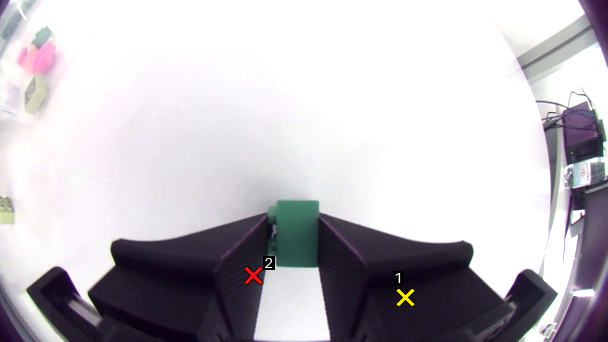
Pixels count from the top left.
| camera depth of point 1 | 3.5 centimeters. |
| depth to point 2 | 7.0 centimeters. |
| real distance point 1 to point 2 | 5.4 centimeters. |
